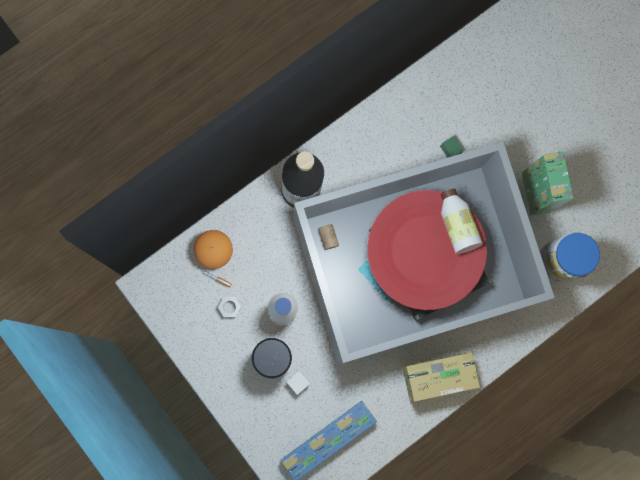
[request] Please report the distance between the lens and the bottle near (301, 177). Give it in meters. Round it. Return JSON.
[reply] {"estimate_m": 1.9}
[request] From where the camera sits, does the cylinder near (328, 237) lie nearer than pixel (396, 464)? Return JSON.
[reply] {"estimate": true}
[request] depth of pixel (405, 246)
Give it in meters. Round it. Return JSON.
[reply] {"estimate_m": 2.0}
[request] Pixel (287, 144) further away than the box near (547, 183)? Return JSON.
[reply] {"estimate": true}
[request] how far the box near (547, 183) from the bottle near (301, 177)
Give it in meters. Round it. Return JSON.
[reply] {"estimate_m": 0.5}
